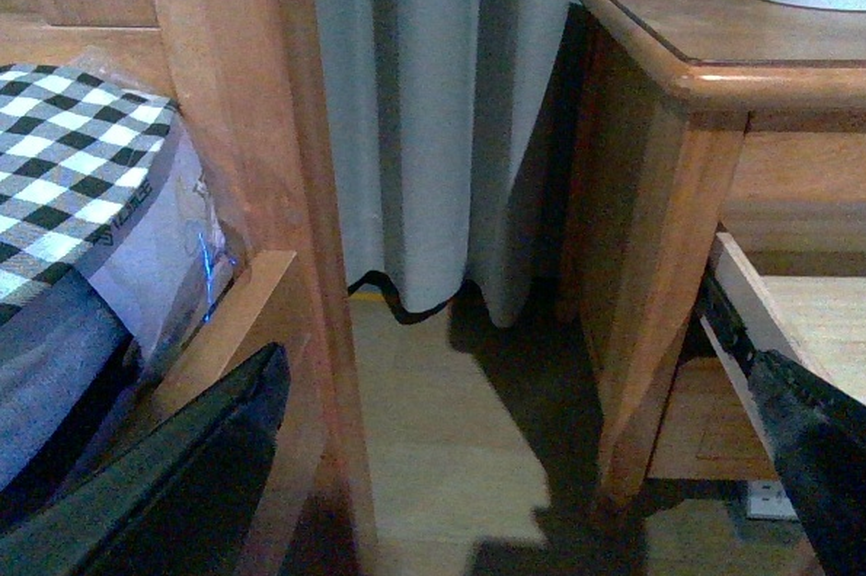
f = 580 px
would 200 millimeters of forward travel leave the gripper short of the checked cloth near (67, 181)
No.

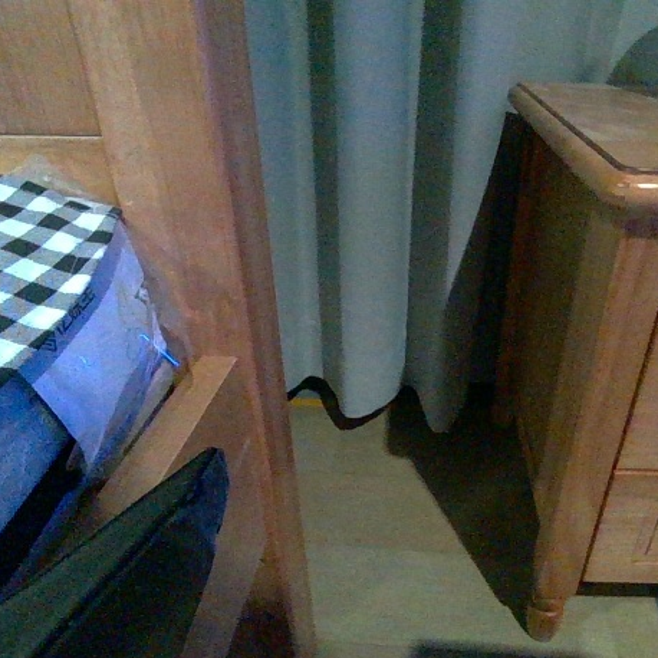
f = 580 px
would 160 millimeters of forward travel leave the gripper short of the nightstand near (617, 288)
Yes.

